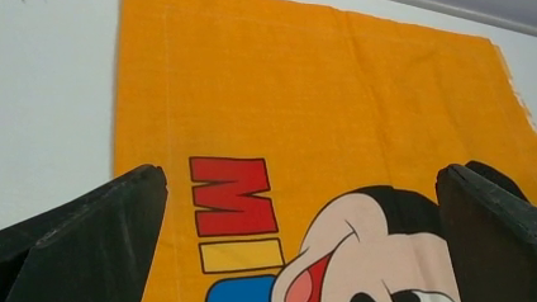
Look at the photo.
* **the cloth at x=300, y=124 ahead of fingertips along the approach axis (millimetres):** 241
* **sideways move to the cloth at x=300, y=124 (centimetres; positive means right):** -1.4
